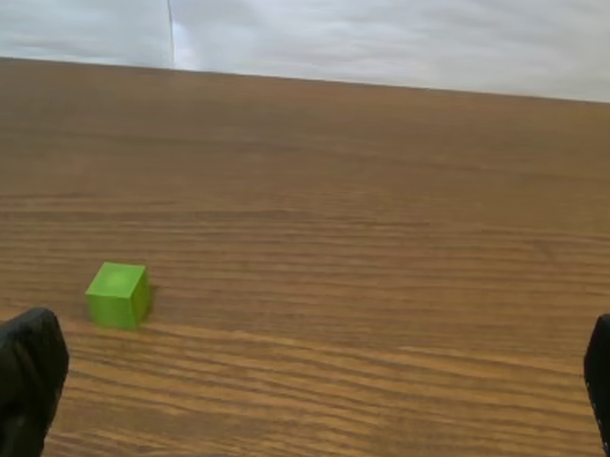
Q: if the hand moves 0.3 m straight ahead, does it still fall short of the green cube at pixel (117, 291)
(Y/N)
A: N
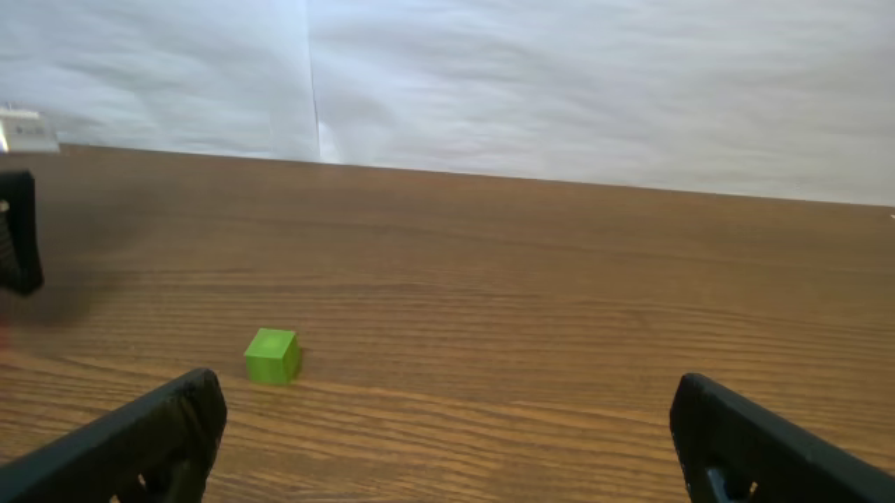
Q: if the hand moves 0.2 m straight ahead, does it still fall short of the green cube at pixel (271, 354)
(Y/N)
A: N
